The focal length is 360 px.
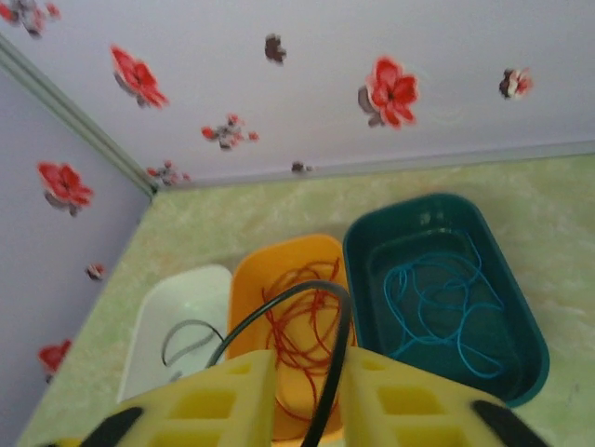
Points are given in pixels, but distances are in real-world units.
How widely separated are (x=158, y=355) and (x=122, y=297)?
7.64 inches

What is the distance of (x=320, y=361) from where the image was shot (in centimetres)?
44.3

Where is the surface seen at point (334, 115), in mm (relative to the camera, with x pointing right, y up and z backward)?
(54, 171, -569)

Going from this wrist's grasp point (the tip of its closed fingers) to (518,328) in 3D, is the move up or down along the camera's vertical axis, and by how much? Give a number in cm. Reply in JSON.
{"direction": "down", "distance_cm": 6.6}

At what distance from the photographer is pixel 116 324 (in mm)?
634

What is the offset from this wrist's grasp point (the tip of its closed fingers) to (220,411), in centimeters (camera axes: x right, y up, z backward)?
(-1.7, -0.1, 2.1)

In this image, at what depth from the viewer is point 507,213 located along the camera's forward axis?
46.1cm

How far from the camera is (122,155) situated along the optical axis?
0.797 meters

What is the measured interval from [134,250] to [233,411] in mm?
750

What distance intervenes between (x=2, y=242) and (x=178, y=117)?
1.225 ft

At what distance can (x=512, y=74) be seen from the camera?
17.49 inches

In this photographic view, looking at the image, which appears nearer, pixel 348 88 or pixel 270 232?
pixel 348 88

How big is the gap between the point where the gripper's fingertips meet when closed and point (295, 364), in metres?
0.386

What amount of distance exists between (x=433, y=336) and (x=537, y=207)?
213 mm

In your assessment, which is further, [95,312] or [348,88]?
[95,312]

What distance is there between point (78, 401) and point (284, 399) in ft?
1.203

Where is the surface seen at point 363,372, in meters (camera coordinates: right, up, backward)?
(0.013, -0.031, -0.076)

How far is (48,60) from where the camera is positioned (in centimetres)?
62.7

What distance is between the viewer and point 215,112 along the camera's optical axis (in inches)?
24.81

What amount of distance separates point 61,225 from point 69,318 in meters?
0.188

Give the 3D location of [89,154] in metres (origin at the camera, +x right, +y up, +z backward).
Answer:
(-0.445, 0.148, -0.760)

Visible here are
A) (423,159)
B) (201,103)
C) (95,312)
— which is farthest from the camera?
(95,312)

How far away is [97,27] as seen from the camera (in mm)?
546

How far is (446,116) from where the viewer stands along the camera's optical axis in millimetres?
518

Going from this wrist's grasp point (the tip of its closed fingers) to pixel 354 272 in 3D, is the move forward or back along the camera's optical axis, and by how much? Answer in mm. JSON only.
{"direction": "forward", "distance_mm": 351}

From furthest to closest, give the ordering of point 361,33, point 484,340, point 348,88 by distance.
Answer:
point 348,88
point 361,33
point 484,340

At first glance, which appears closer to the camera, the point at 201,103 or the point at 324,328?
the point at 324,328
